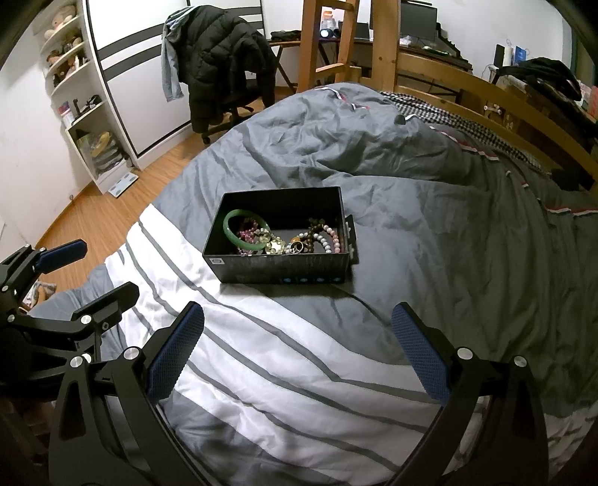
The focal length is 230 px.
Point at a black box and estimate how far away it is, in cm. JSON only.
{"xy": [287, 209], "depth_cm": 35.3}
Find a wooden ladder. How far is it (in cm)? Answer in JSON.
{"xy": [343, 70], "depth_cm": 70.6}
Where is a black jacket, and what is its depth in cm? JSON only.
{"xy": [235, 53], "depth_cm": 83.3}
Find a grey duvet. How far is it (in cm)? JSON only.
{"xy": [298, 385], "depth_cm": 20.4}
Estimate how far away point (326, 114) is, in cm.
44.6
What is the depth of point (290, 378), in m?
0.207
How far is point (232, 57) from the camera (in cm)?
86.3
